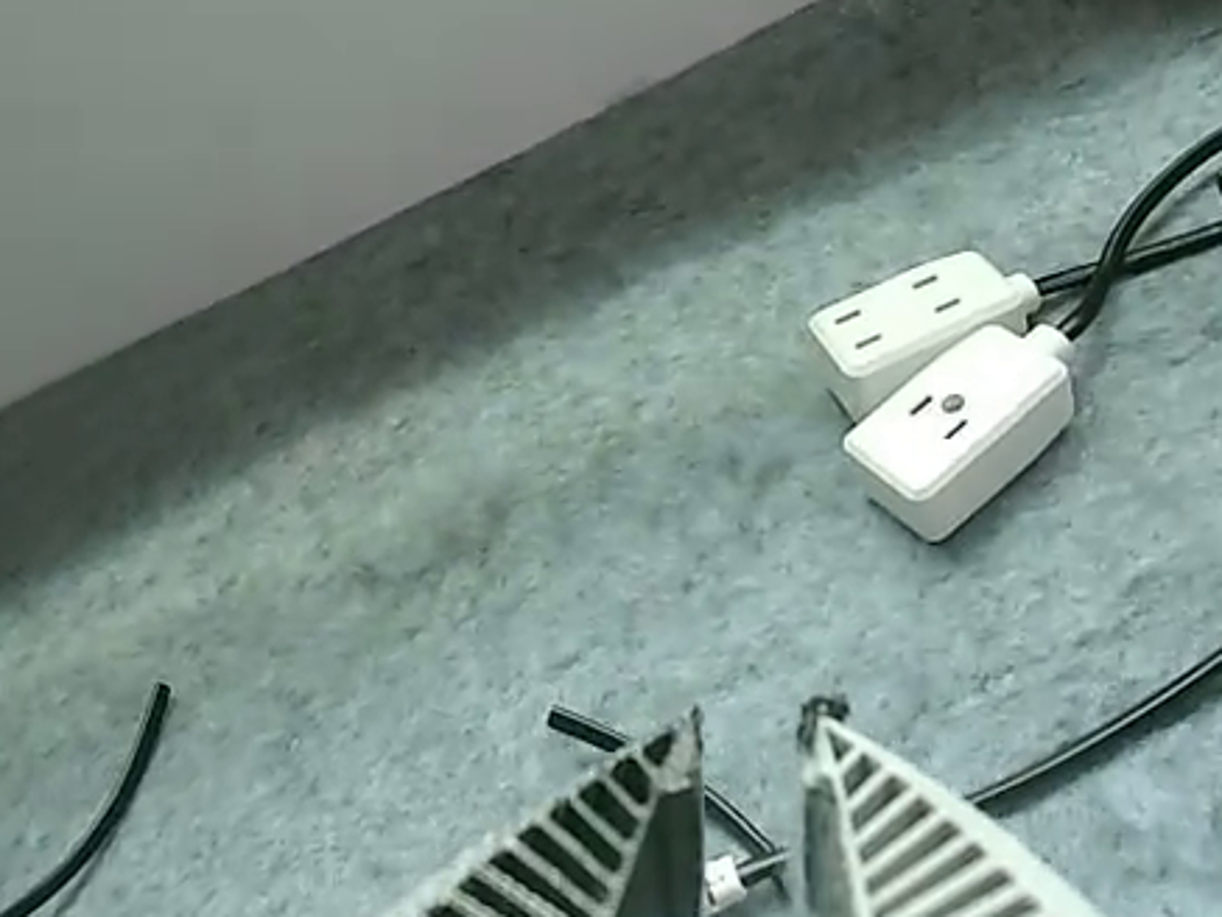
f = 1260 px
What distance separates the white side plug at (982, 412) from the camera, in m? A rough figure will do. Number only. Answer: 0.28
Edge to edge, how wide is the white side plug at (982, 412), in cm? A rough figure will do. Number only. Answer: 3
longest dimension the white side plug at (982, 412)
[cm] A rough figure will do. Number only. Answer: 6
